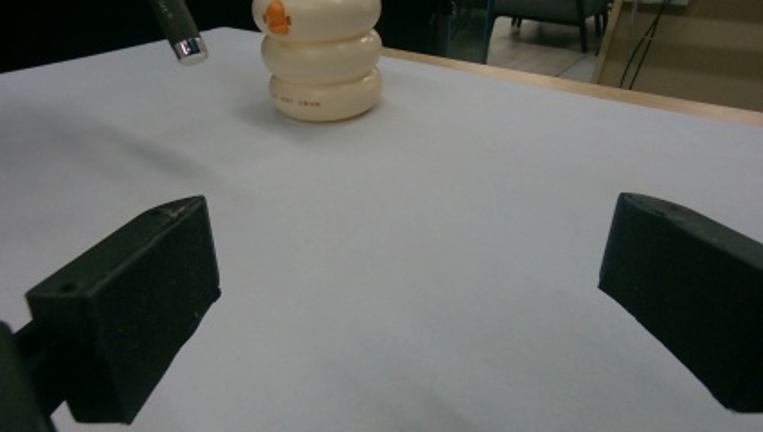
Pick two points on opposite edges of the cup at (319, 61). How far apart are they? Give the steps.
Physical size ≈ 9.1 cm
Opposite edges: (265, 61), (377, 61)
Apparent size = 377 - 265 = 112 px
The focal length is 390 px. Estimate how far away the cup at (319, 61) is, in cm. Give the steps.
Distance from the camera = focal length × physical size / apparent size = 390 × 9.1 / 112 = 31.7 cm
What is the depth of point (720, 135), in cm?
29.0
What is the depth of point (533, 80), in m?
0.470
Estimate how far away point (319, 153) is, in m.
0.291
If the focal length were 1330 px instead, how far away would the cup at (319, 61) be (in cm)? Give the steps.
Distance from the camera = focal length × physical size / apparent size = 1330 × 9.1 / 112 = 108.1 cm
